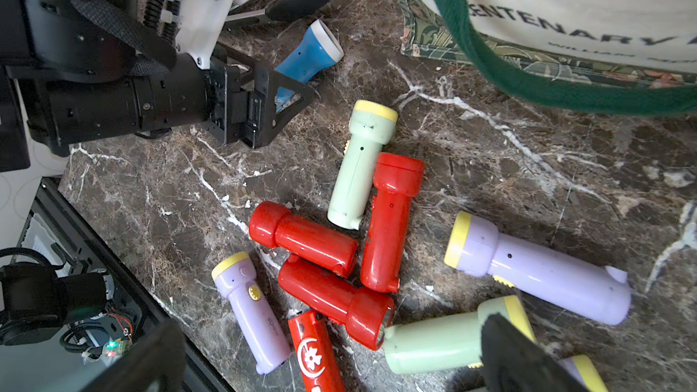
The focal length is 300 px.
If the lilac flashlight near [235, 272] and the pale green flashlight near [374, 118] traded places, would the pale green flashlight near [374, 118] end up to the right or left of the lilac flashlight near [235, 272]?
left
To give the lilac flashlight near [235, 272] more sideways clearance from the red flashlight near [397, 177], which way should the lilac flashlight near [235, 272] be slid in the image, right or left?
left
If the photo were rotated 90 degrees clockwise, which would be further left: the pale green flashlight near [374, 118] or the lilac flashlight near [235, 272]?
the lilac flashlight
